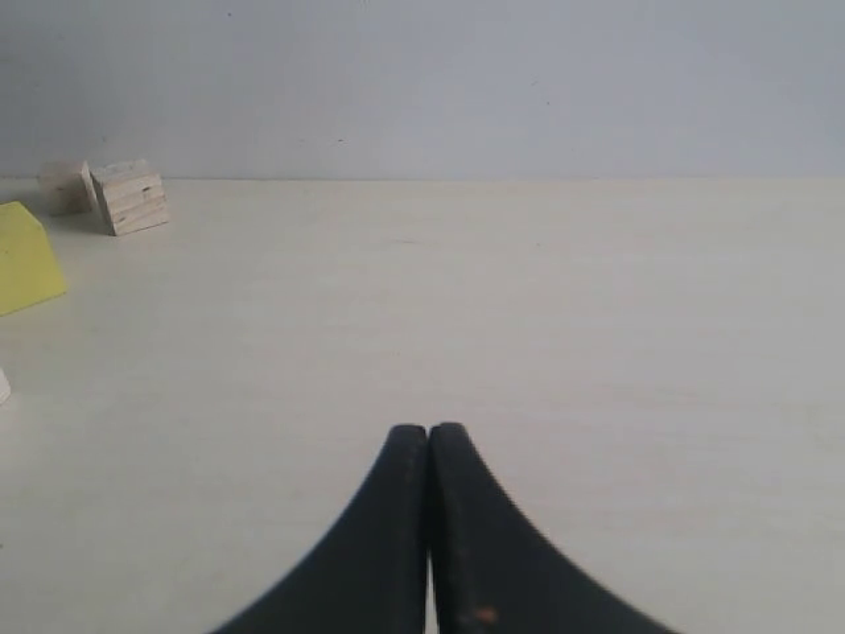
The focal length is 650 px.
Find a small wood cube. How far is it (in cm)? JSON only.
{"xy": [130, 190], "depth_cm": 57.9}
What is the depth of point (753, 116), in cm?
63.7
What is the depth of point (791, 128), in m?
0.642
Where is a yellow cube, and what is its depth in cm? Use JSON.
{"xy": [31, 274], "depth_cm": 48.7}
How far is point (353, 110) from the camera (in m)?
0.652
